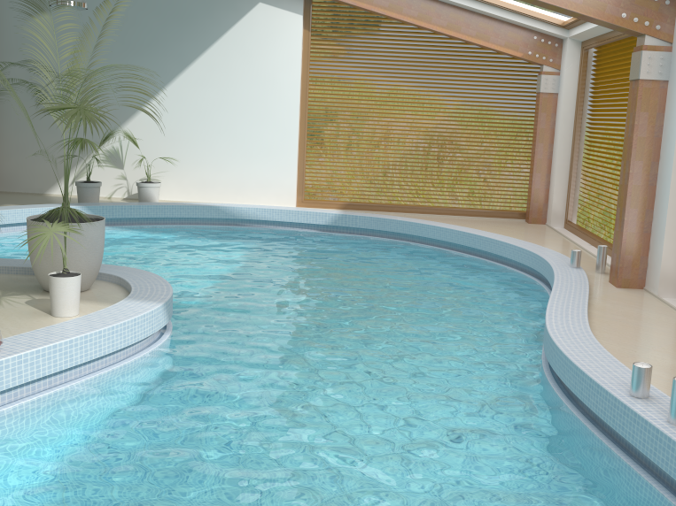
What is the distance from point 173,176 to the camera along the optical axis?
45.0 feet

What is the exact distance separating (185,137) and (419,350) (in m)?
8.20

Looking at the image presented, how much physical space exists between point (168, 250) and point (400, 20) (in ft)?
18.1

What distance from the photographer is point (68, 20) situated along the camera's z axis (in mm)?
13349

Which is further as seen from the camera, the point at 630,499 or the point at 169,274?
the point at 169,274

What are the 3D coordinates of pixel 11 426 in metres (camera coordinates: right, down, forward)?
(-1.95, 1.04, 4.77)

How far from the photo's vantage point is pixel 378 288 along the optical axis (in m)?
8.93

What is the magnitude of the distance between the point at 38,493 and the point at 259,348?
8.80ft

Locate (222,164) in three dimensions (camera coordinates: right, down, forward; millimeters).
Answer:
(-1993, -1528, 13646)

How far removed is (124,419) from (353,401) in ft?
4.96

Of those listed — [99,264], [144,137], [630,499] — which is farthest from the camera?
[144,137]

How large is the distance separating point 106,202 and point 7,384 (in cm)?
869

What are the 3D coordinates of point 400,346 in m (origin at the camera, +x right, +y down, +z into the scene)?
(0.53, 0.80, 6.76)

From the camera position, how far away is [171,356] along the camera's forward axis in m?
6.20

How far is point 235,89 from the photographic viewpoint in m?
13.4

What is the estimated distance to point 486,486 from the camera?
14.0ft

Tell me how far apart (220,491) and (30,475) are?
1.01 metres

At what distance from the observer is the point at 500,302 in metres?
8.52

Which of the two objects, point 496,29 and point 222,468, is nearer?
point 222,468

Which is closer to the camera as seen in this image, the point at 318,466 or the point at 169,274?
the point at 318,466

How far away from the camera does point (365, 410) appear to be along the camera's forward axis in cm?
526

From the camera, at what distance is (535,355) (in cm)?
668

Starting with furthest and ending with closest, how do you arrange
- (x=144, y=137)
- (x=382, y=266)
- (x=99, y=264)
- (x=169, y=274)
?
(x=144, y=137) > (x=382, y=266) > (x=169, y=274) > (x=99, y=264)
